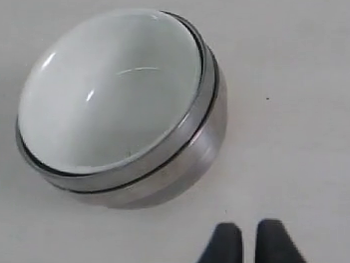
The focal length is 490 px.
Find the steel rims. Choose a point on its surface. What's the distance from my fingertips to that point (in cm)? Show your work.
Where the fingertips would meet: pixel (246, 256), depth ~ 12.0 cm
Steel rims: pixel (192, 157), depth ~ 31.4 cm
Ahead = object depth - fingertip depth = 31.4 - 12.0 = 19.4 cm
Right of the fingertips ~ -3.5 cm
Down from the fingertips ~ -1.2 cm
Straight-line distance = sqrt(ahead**2 + right**2 + down**2) = sqrt(19.4**2 + (-3.5)**2 + (-1.2)**2) = 19.7 cm
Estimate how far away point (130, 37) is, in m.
0.370
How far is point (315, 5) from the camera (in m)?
0.434
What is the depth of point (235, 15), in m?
0.461
